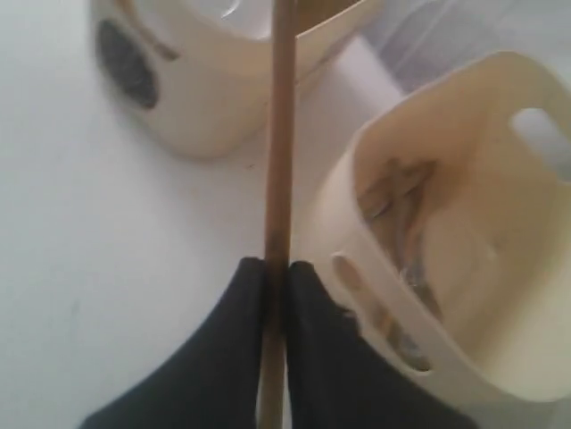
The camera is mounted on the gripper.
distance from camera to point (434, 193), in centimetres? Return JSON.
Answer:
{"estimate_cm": 43.8}
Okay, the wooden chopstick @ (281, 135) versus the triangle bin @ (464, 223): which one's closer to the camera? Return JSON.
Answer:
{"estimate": "wooden chopstick"}
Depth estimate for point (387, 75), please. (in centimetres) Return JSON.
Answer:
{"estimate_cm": 57.6}
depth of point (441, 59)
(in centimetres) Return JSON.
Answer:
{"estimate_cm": 54.1}
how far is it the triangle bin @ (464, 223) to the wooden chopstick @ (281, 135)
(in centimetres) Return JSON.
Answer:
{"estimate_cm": 37.7}
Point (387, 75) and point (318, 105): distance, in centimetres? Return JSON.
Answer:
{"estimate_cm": 15.1}
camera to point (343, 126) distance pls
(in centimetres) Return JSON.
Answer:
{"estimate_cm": 47.4}
